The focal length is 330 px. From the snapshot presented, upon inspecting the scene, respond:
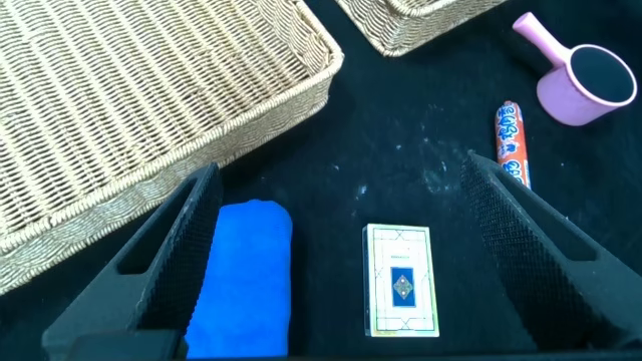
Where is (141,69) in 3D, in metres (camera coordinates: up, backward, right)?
(0.113, -0.331, -0.178)

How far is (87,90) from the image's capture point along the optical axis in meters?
0.314

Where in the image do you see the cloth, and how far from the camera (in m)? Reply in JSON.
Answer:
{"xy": [241, 276], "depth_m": 0.233}

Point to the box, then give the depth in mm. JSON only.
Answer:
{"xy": [402, 281], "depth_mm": 283}

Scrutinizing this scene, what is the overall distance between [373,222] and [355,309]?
0.082 meters

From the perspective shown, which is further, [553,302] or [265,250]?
[265,250]

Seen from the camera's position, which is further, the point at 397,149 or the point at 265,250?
the point at 397,149

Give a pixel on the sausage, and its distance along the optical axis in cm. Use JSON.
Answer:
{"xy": [511, 140], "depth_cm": 34.9}

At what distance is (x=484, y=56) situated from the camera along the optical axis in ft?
1.393

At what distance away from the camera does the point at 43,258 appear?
245 millimetres

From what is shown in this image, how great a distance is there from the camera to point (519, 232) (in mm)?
88

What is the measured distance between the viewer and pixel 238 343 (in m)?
0.220

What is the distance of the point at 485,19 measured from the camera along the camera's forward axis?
451 mm

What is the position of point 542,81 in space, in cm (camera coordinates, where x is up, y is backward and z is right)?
(12.2, -40.0, 28.4)

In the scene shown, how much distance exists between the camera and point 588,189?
377mm

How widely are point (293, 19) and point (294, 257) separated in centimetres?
23.9

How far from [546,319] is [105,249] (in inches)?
12.01

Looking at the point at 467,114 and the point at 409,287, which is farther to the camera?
the point at 467,114

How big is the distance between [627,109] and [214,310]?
568 mm

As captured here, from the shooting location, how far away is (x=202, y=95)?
0.332 m
